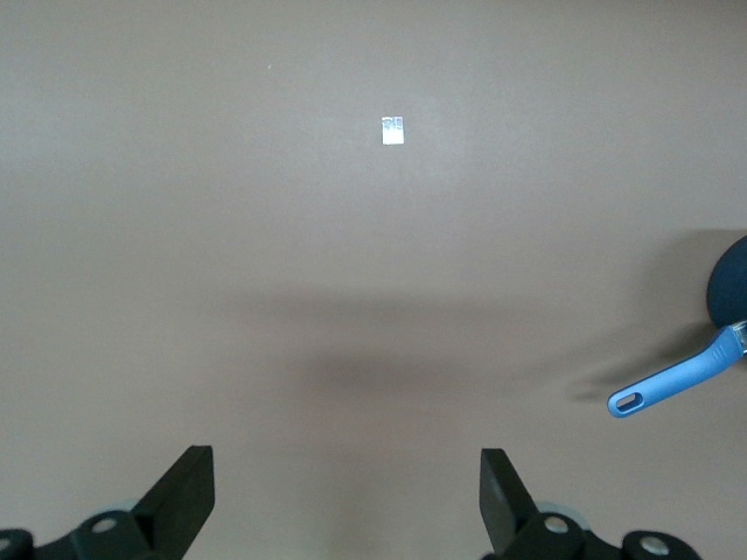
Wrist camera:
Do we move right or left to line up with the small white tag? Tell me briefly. Looks like right.
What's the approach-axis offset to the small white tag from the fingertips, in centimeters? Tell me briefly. Close to 38.6 centimeters.
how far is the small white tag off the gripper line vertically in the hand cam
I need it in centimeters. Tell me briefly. Just 21.7 centimeters up.
